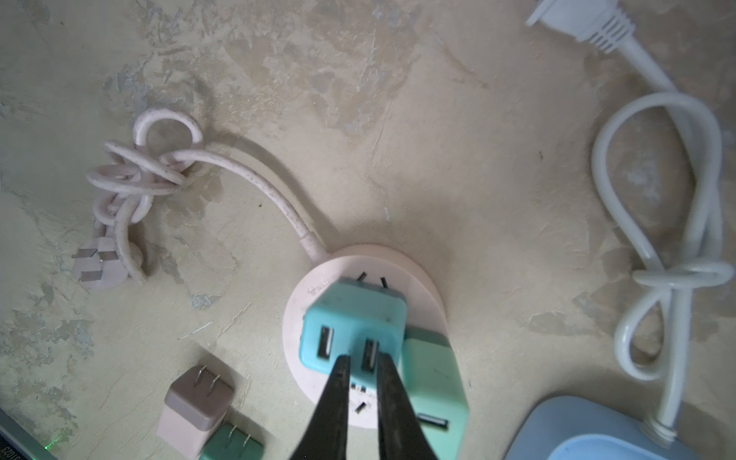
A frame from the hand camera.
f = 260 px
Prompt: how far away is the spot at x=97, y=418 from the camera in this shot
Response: ~24.4 cm

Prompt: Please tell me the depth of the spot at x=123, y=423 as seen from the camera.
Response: ~23.8 cm

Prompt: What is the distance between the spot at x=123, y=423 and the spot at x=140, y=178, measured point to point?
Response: ~22.6 cm

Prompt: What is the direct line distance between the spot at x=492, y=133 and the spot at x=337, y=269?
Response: ~11.6 cm

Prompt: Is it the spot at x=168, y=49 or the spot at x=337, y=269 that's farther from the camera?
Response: the spot at x=168, y=49

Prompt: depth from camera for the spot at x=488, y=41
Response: ~14.4 cm

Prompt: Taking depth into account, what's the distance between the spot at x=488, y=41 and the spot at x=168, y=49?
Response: ~21.1 cm

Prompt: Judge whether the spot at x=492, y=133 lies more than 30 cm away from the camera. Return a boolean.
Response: false

